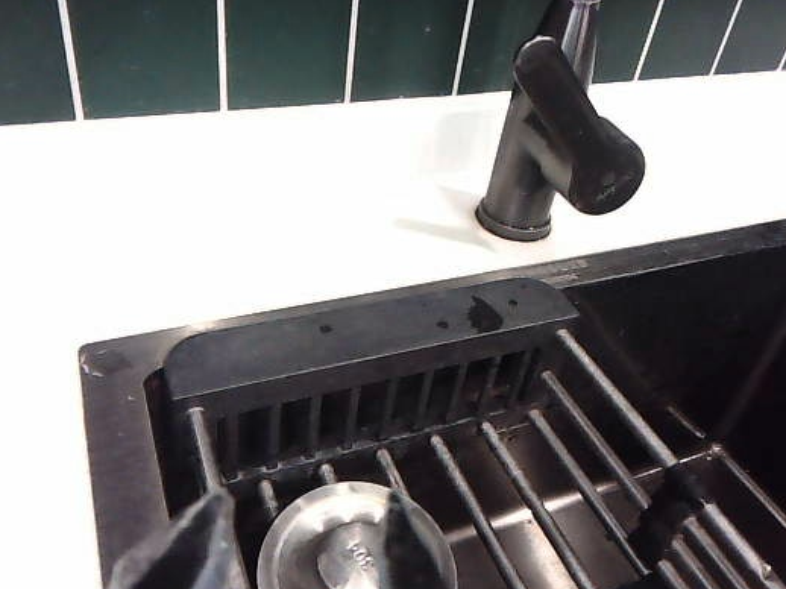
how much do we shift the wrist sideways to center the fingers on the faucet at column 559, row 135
Right by 10.1 centimetres
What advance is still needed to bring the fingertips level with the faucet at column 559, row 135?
27.0 centimetres
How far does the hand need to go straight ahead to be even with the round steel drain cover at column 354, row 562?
12.9 centimetres
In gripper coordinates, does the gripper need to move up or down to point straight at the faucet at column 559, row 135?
Down
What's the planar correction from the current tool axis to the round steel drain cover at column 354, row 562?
Left by 0.1 centimetres, down by 18.5 centimetres
